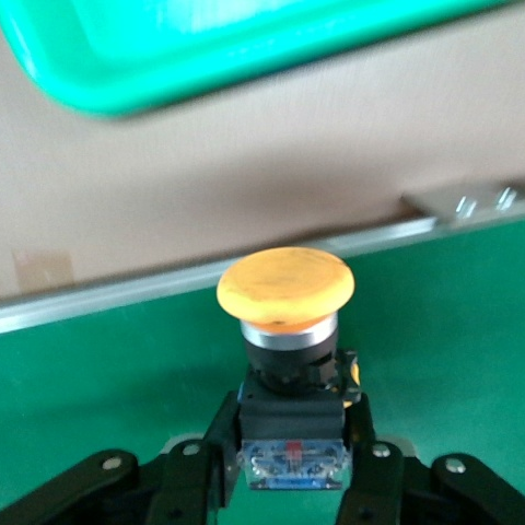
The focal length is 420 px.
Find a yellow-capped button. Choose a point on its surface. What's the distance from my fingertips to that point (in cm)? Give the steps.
Where the fingertips would meet: pixel (299, 418), depth ≈ 16.4 cm
Yellow-capped button: pixel (282, 290), depth ≈ 12.0 cm
Ahead = object depth - fingertip depth = 12.0 - 16.4 = -4.4 cm
Right of the fingertips ≈ -0.2 cm
Down from the fingertips ≈ -5.2 cm
Straight-line distance = sqrt(ahead^2 + right^2 + down^2) = sqrt((-4.4)^2 + (-0.2)^2 + (-5.2)^2) = 6.8 cm
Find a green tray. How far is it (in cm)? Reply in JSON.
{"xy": [107, 57], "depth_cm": 18.6}
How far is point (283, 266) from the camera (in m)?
0.13
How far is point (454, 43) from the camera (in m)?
0.19
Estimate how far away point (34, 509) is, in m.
0.09
